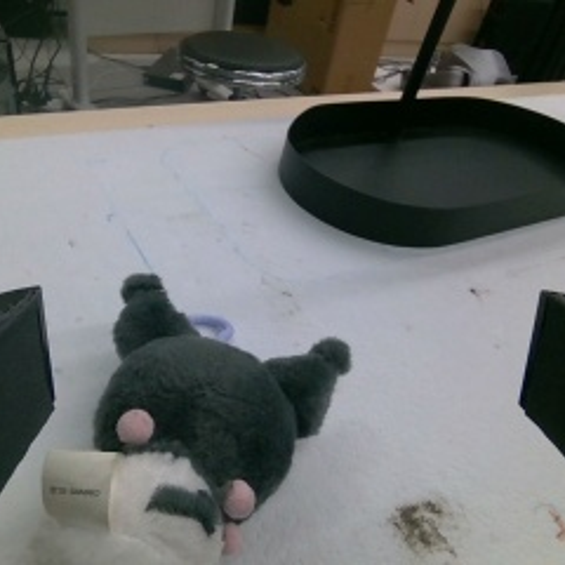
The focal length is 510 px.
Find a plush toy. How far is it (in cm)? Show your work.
Location: (205, 410)
Opposite edges: (97, 413), (290, 456)
Size in pixels = √((290 - 97)² + (456 - 413)²) = 198 px
Actual size ≈ 6.2 cm
Depth = focal length × actual size / size in pixels = 510 × 6.2 / 198 = 16.0 cm
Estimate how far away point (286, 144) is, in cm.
35.2
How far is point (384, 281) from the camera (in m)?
0.298
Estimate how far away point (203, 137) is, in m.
0.412
